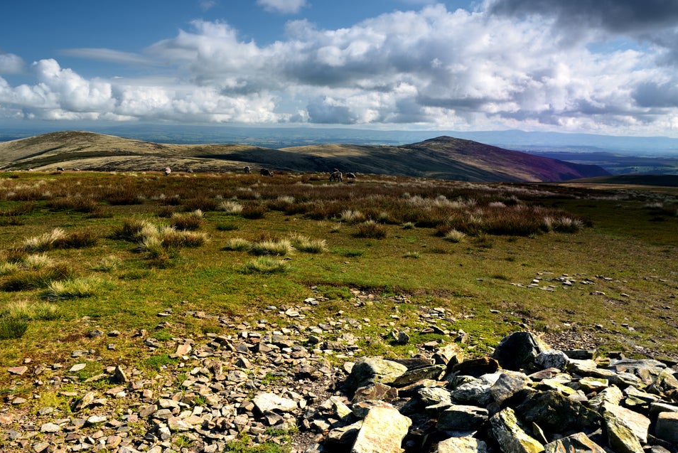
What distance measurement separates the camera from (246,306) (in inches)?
351

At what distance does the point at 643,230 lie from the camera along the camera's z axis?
76.3ft

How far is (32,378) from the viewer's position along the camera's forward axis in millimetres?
5482

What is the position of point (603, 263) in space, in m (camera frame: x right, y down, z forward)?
(9.93, 1.36, 15.49)

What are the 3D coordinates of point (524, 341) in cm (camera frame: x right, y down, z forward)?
(312, 194, 690)

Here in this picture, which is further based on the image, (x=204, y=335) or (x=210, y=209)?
(x=210, y=209)

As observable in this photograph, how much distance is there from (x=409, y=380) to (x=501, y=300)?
5.55 m

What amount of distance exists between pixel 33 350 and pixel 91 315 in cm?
142

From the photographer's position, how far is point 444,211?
24.9 meters

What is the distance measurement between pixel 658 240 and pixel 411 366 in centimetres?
1987

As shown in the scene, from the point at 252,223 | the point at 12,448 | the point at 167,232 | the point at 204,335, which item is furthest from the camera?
the point at 252,223

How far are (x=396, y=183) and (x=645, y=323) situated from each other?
4011 centimetres

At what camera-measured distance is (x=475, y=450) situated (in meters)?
4.45

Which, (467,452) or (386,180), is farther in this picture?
(386,180)

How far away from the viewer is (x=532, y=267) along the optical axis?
14.6 m

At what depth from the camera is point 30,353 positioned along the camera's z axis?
19.9 ft

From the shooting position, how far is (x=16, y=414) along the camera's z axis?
4.78 meters

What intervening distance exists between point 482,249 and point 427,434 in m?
13.4

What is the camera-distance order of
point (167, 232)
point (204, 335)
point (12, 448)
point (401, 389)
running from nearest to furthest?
point (12, 448) < point (401, 389) < point (204, 335) < point (167, 232)

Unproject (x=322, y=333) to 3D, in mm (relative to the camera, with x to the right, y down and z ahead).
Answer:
(-380, 2221, 8063)

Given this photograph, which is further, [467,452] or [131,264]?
[131,264]

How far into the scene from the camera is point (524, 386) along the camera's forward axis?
520 cm

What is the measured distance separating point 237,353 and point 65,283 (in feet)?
16.6
